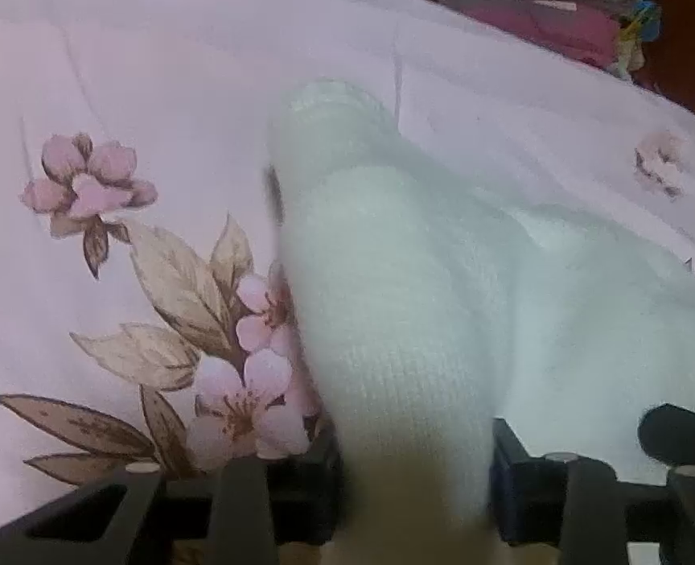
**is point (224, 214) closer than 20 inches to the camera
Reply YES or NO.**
YES

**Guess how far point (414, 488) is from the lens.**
5.0 inches

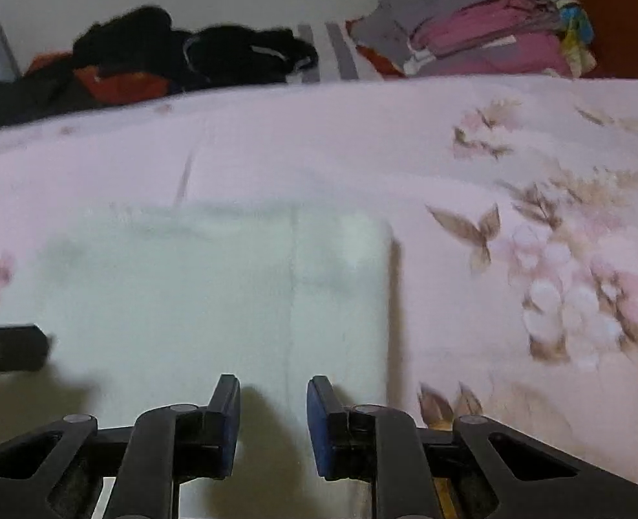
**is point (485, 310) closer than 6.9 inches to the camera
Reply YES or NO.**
NO

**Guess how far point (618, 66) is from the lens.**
41.8 inches

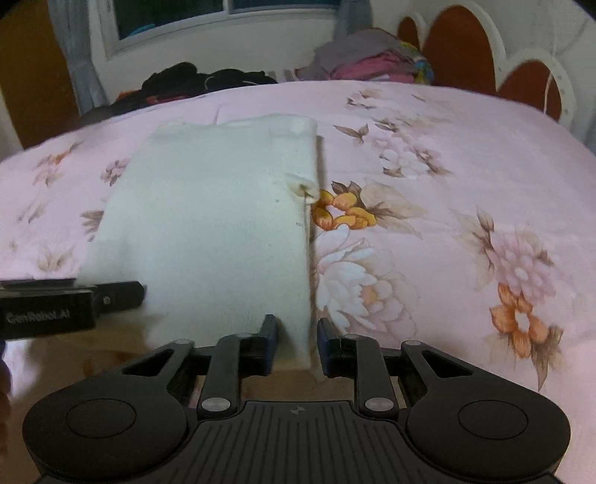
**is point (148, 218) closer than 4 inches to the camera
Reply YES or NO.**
NO

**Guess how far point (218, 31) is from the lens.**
51.6 inches

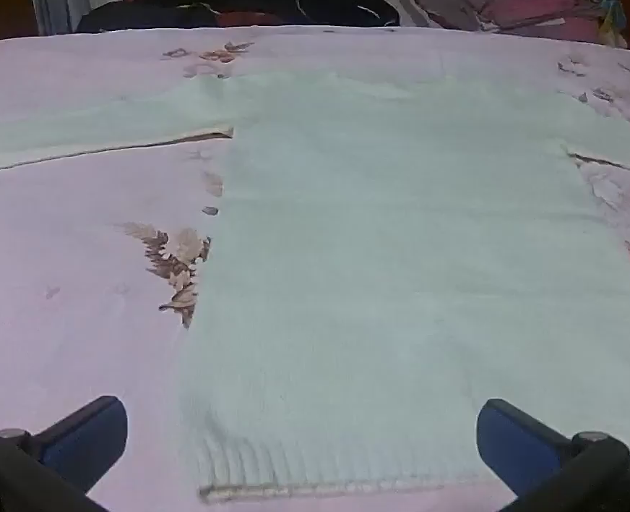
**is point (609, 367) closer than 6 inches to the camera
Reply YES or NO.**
NO

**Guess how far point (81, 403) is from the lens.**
12.2 inches

